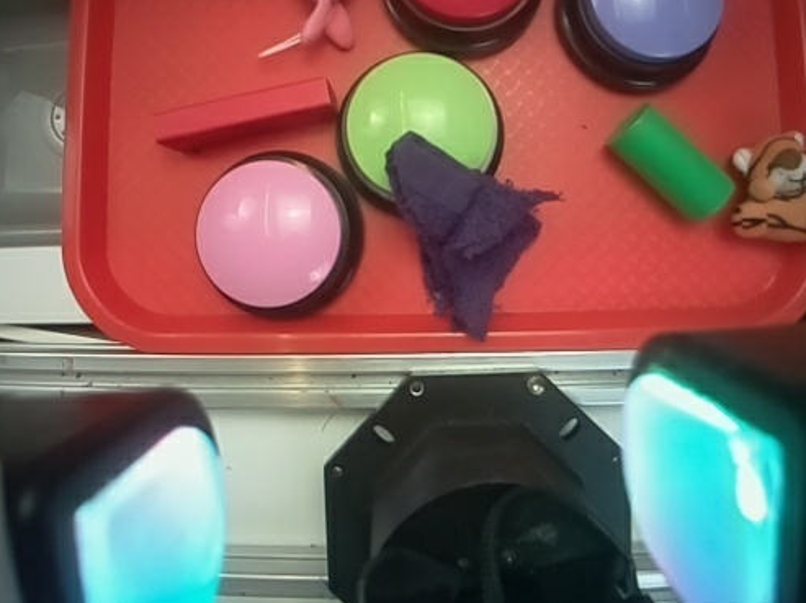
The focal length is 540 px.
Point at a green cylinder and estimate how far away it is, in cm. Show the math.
Pixel: (671, 160)
Edge pixels: (625, 123), (722, 210)
Size in the image = sqrt((722 - 625)^2 + (210 - 123)^2) = 130 px
Real size: about 6.7 cm
Distance from the camera = focal length * real size / size in the image = 540 * 6.7 / 130 = 27.8 cm
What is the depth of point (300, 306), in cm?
27.1
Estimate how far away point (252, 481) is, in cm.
28.5
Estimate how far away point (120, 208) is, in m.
0.289
